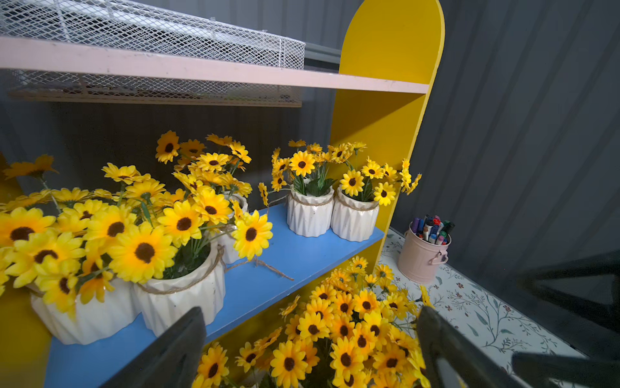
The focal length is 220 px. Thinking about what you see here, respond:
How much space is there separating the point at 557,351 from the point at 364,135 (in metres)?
0.553

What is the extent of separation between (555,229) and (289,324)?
601mm

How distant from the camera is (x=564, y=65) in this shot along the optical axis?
0.421m

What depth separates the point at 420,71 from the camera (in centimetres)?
34.0

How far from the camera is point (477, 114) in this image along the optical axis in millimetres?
543

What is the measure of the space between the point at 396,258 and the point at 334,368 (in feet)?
1.452

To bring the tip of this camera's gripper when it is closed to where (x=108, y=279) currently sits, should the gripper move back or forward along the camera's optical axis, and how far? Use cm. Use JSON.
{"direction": "forward", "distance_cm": 4.9}

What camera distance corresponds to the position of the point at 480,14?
503mm

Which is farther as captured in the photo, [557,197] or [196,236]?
[557,197]

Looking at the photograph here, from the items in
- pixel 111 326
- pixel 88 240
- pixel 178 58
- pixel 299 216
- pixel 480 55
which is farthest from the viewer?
pixel 480 55

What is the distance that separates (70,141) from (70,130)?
1.8 centimetres

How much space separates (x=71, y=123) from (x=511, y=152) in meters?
0.873

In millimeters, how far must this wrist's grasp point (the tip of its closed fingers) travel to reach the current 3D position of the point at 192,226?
142

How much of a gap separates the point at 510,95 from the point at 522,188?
0.201m

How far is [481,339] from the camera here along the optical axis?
435 mm

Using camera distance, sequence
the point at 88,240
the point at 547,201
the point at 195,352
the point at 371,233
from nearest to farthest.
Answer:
the point at 195,352
the point at 88,240
the point at 371,233
the point at 547,201

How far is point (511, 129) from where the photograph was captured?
49.9 centimetres

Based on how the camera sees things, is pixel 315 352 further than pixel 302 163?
No

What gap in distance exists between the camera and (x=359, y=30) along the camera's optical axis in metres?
0.407

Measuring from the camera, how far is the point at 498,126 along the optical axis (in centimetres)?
51.7

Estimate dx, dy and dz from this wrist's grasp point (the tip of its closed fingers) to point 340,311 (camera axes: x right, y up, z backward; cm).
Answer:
(4.2, -10.4, -20.9)

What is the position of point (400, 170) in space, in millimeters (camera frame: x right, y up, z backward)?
(164, 38, -393)

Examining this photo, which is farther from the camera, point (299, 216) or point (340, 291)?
point (299, 216)

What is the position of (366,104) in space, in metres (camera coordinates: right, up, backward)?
(0.111, 0.164, -0.427)

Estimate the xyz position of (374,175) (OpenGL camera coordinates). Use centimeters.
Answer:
(11.0, 3.0, -37.1)

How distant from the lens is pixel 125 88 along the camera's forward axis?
283mm

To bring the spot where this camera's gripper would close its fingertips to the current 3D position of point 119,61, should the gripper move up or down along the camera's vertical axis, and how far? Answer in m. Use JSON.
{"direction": "up", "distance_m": 0.119}
